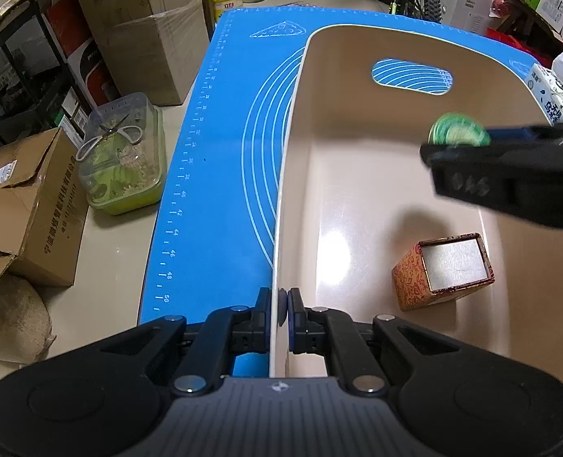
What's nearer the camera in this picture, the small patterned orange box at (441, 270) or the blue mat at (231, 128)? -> The small patterned orange box
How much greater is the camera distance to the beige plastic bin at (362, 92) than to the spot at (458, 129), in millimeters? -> 97 mm
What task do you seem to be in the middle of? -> I seem to be moving small items into or out of a beige plastic bin.
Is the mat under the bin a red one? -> No, it's blue.
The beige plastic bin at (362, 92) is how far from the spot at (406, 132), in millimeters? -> 68 mm
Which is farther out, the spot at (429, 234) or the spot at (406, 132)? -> The spot at (406, 132)
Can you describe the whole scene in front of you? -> A beige plastic bin with a handle opening sits on a blue mat printed with white lines, and a small box with a patterned orange side lies inside it. My black gripper is at the bottom of the view, and another black mechanical part reaches in from the right near a round green object. Cardboard boxes and a clear container with something green inside are on the floor to the left.
